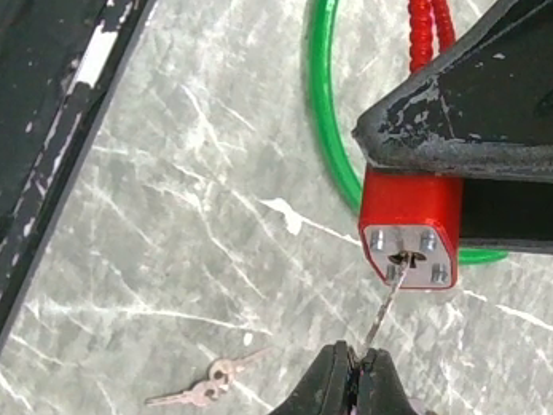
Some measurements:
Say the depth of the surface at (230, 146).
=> 41.2 centimeters
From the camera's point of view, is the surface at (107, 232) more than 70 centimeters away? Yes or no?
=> no
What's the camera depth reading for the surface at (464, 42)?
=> 13.6 centimeters
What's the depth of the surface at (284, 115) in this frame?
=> 42.1 centimeters
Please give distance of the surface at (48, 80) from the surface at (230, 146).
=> 10.0 centimeters
